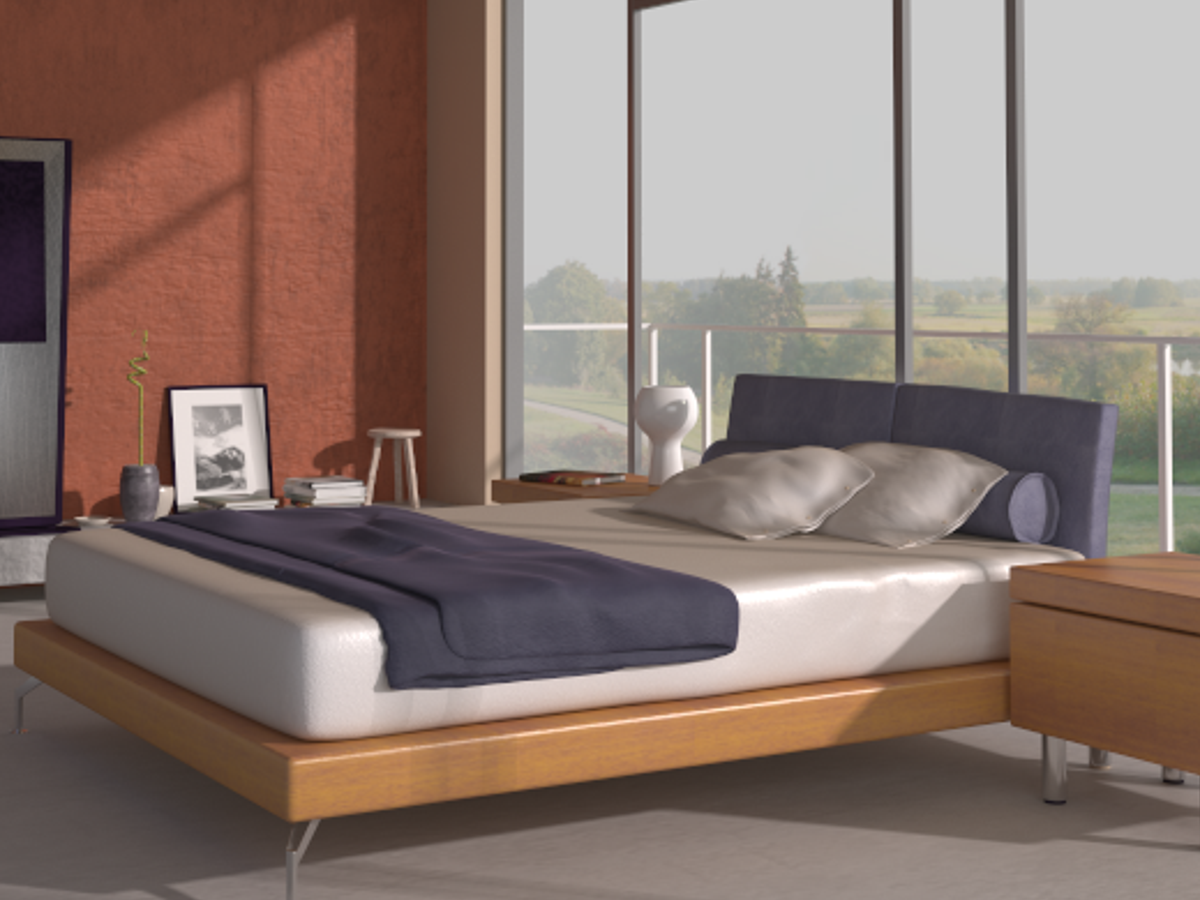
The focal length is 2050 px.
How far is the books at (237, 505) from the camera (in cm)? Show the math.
Edges: (195, 505), (278, 504)
Real size: about 34.9 cm
Size in the image = sqrt((278 - 195)^2 + (505 - 504)^2) = 83 px
Depth = focal length * real size / size in the image = 2050 * 34.9 / 83 = 862.0 cm
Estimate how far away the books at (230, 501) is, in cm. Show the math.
Edges: (194, 501), (278, 503)
Real size: about 35.7 cm
Size in the image = sqrt((278 - 194)^2 + (503 - 501)^2) = 84 px
Depth = focal length * real size / size in the image = 2050 * 35.7 / 84 = 871.2 cm
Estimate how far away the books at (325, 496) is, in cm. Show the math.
Edges: (284, 493), (365, 498)
Real size: about 34.9 cm
Size in the image = sqrt((365 - 284)^2 + (498 - 493)^2) = 81 px
Depth = focal length * real size / size in the image = 2050 * 34.9 / 81 = 883.3 cm
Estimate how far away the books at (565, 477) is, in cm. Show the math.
Edges: (517, 478), (627, 477)
Real size: about 38.8 cm
Size in the image = sqrt((627 - 517)^2 + (478 - 477)^2) = 110 px
Depth = focal length * real size / size in the image = 2050 * 38.8 / 110 = 723.1 cm
